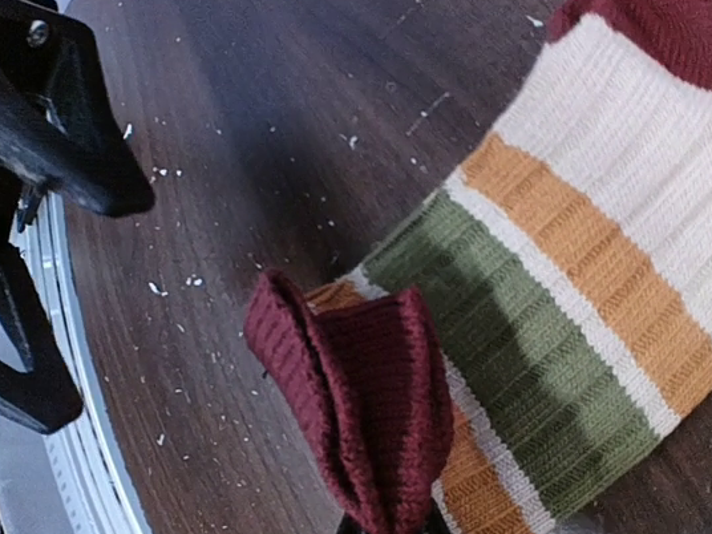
Operator: What is the distance between the camera and the cuff located at (361,397)? Measure in inches.
Robot: 3.3
Operator: Distance of point (489,482) from the lens? Measure in inches.
Robot: 3.8
Operator: which one closer to camera, point (601,77) or point (250,84)?
Robot: point (601,77)
Operator: What distance is point (595,183) from the camera at? Measure in inches.
Robot: 3.6
